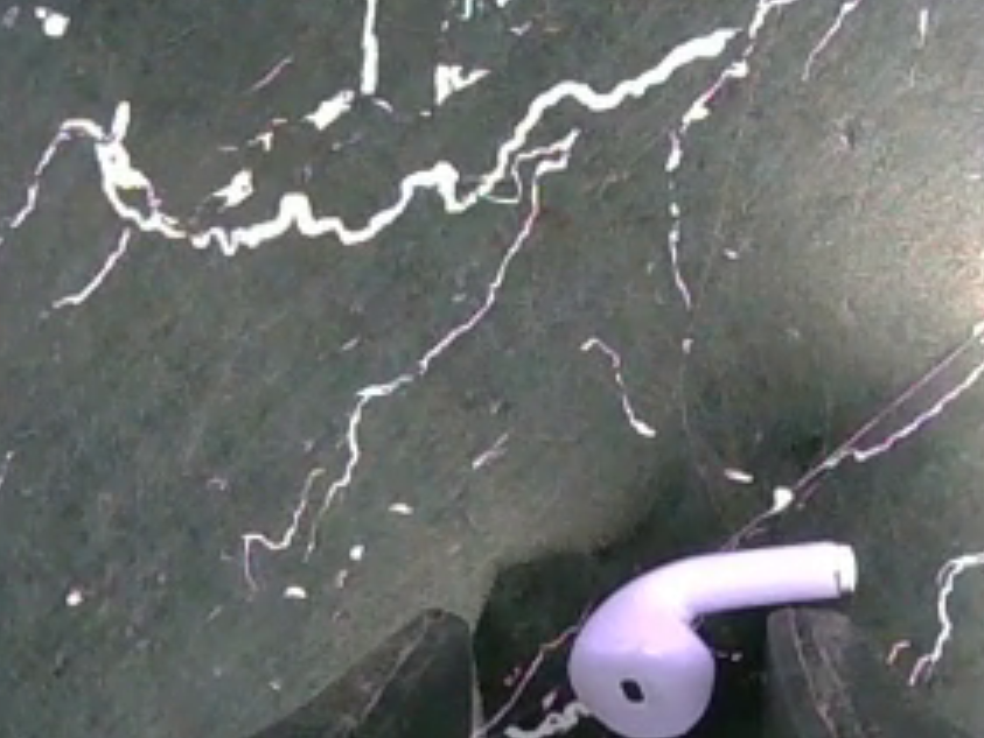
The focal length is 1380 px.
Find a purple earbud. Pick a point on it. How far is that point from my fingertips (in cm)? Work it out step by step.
Where the fingertips would meet: at (613, 633), depth ≈ 14.9 cm
Purple earbud: at (660, 641), depth ≈ 15.0 cm
Forward = object depth − fingertip depth = 15.0 − 14.9 = 0.1 cm
Right of the fingertips ≈ 0.5 cm
Down from the fingertips ≈ 0.1 cm
Straight-line distance = √(forward² + right² + down²) = √(0.1² + 0.5² + 0.1²) = 0.5 cm
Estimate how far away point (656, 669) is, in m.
0.151
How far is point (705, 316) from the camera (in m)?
0.155
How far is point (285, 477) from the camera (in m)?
0.164
